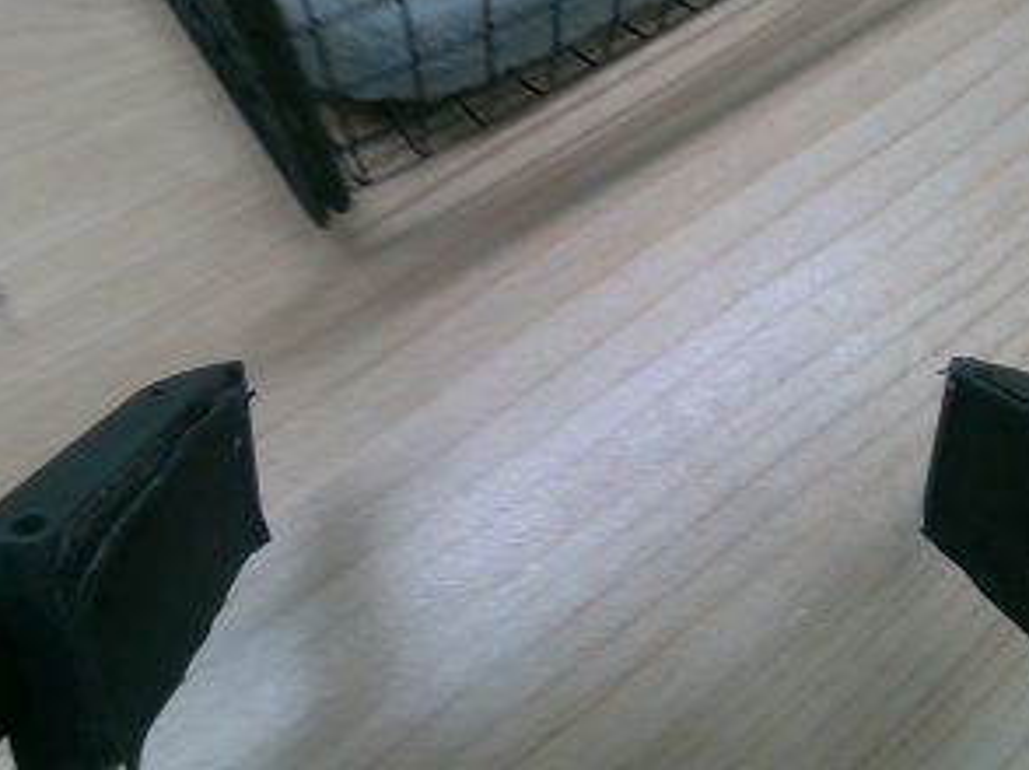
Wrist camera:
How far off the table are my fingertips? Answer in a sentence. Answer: The fingertips are 1.6 cm off the table.
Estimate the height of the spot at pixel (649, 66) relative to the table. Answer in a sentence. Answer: The spot at pixel (649, 66) is 0.0 cm above the table.
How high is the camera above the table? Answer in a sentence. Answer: The lens's height over the table is 12.3 cm.
